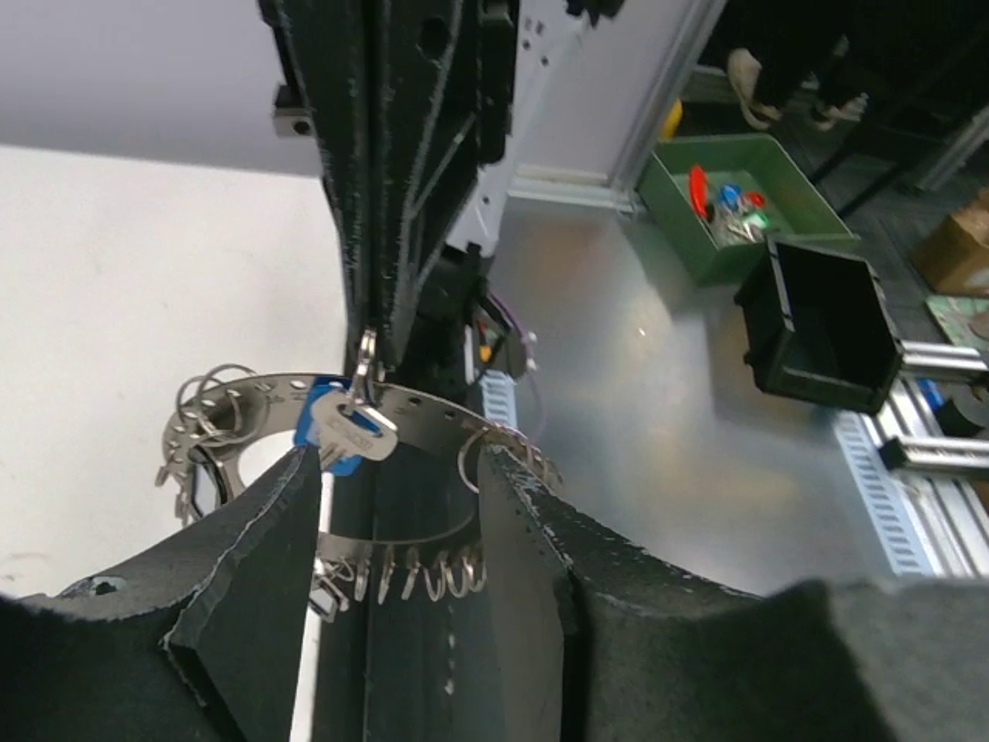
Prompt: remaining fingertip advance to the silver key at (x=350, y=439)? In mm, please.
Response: 22mm

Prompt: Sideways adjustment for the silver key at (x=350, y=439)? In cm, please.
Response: 1.5cm to the left

